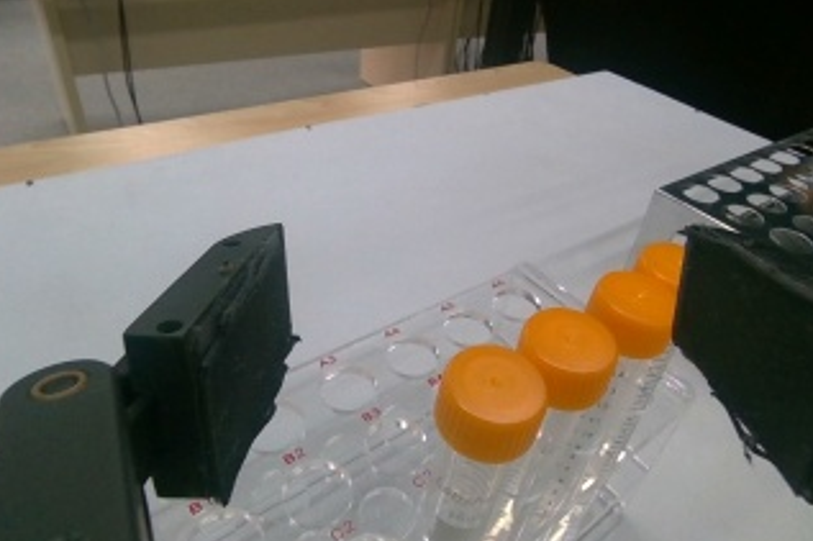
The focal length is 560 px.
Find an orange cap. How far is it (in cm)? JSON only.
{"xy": [491, 396], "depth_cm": 10.4}
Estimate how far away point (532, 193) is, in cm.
41.4
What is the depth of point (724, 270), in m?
0.09
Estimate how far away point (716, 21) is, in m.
1.13
